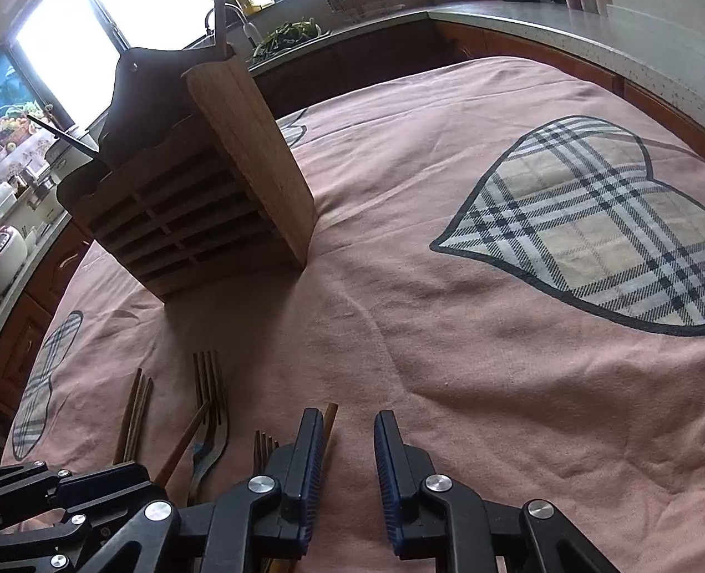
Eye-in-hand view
### Give the depth of the wooden holder near 206,200 relative to the camera. (in inches)
7.1

### What's the depth to the spot at pixel 267,293, in inches?
8.4

### Please report the distance between the lens and the spot at pixel 338,174. (in inches)
11.0

